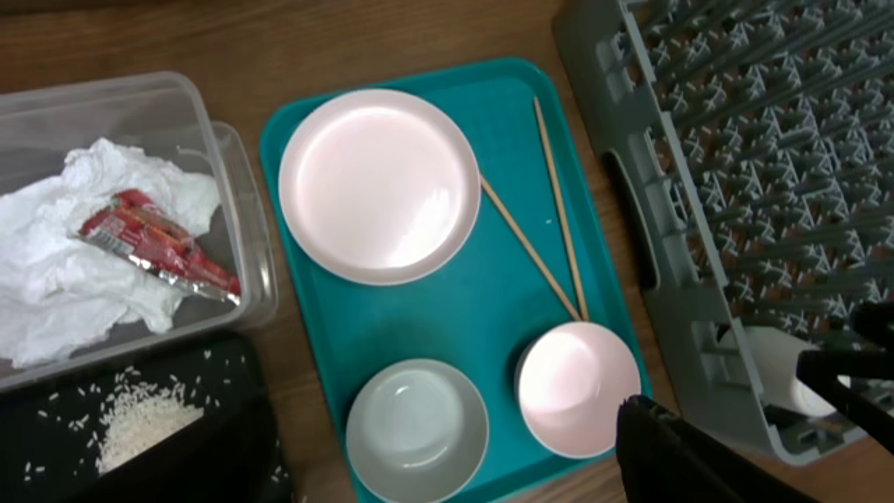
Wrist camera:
Do you know how wide the white bowl located at x=380, y=176 is? Roughly is fine. Around 18 centimetres
what is distance between the white bowl located at x=380, y=176 and the wooden chopstick located at x=541, y=123
Roughly is fine. Around 18 centimetres
